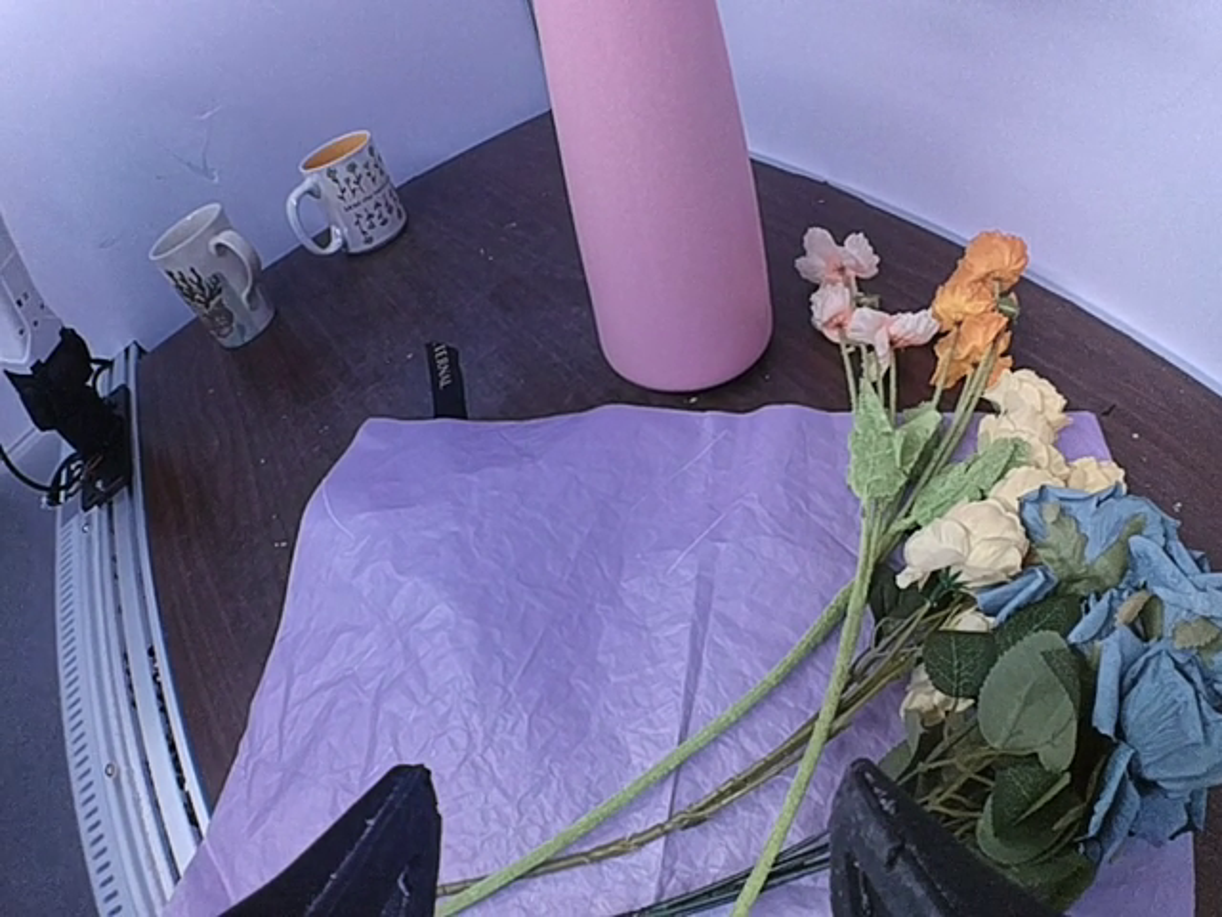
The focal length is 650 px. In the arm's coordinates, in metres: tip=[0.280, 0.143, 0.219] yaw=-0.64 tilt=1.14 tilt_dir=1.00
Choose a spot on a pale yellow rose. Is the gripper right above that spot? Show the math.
Pale yellow rose: pixel (978, 543)
Where the gripper would land: (704, 878)
Gap right in the image ≈ 0.133 m
Gap up in the image ≈ 0.115 m
Image right, in the arm's axes = (cos(yaw), sin(yaw)) = (cos(-0.64), sin(-0.64)) = (0.802, -0.597)
Image up, in the arm's axes = (-sin(yaw), cos(yaw)) = (0.597, 0.802)
Move = gap right · image right + gap up · image up = 0.133 · (0.802, -0.597) + 0.115 · (0.597, 0.802) = (0.175, 0.013) m
Goal = tip + move = (0.280, 0.143) + (0.175, 0.013) = (0.455, 0.156) m
Length of the move = √(0.175² + 0.013²) = 0.175 m
Lined up (within 0.02 m)? 0.175 ≥ 0.02, so no
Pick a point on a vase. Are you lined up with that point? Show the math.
Vase: pixel (652, 138)
Where the gripper would land: (704, 878)
Gap right in the image ≈ 0.013 m (as if seen from straight overhead; perspective puts the point's pixel left of the landing spot)
Gap up in the image ≈ 0.293 m
Image right, in the arm's axes = (cos(yaw), sin(yaw)) = (cos(-0.64), sin(-0.64)) = (0.802, -0.597)
Image up, in the arm's axes = (-sin(yaw), cos(yaw)) = (0.597, 0.802)
Move = gap right · image right + gap up · image up = 0.013 · (0.802, -0.597) + 0.293 · (0.597, 0.802) = (0.185, 0.227) m
Goal = tip + move = (0.280, 0.143) + (0.185, 0.227) = (0.465, 0.370) m
Length of the move = √(0.185² + 0.227²) = 0.293 m
Lined up (within 0.02 m)? 0.293 ≥ 0.02, so no
